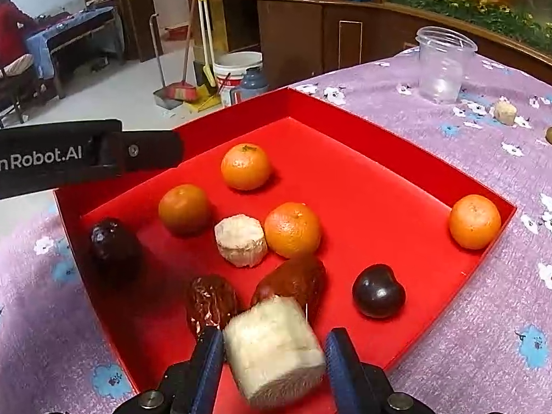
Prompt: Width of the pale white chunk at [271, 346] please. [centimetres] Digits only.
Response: 3.3

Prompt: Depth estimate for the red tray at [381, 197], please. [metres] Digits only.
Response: 0.234

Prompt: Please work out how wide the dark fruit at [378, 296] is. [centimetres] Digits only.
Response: 2.5

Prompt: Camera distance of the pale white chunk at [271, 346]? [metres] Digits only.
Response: 0.114

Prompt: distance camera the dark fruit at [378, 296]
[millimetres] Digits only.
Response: 160

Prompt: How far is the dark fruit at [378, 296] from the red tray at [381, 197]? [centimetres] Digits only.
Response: 9.9

